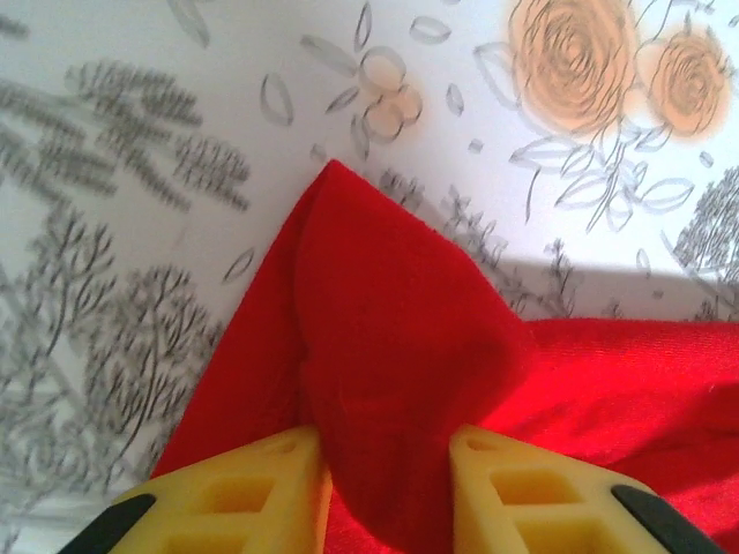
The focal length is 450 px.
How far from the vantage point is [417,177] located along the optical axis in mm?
97

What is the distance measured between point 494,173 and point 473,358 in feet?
0.142

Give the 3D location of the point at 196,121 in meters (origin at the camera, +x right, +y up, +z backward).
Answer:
(-0.032, 0.028, -0.080)

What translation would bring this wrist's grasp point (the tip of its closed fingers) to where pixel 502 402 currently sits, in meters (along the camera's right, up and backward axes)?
(0.025, 0.008, -0.001)

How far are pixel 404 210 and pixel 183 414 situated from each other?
2.29 inches

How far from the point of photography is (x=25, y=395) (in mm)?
75

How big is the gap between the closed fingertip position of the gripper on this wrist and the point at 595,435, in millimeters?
60

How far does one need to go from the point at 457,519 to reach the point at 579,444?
54 millimetres

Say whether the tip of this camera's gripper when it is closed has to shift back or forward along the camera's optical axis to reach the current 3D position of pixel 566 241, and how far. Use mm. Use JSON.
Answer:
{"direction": "forward", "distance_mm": 20}

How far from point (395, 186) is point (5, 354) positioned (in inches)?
2.99

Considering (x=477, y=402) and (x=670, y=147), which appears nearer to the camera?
(x=477, y=402)

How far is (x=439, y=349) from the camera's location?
8.8 centimetres

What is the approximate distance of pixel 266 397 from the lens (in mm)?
87

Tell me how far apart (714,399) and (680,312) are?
26 millimetres

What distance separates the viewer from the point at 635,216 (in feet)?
0.399

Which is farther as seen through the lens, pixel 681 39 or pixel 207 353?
pixel 681 39

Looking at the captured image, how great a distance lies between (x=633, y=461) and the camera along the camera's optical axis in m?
0.122

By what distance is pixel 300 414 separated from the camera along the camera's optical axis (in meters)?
0.089

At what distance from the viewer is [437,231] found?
0.100 m

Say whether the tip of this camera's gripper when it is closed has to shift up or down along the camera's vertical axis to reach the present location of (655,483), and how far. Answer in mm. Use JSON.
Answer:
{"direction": "down", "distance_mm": 22}

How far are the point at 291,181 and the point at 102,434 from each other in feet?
0.189

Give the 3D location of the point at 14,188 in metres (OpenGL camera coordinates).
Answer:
(-0.057, 0.014, -0.071)

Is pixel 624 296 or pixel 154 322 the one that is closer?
pixel 154 322

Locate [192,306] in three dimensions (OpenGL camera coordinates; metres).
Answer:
(-0.034, -0.005, -0.083)

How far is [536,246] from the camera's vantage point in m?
0.110
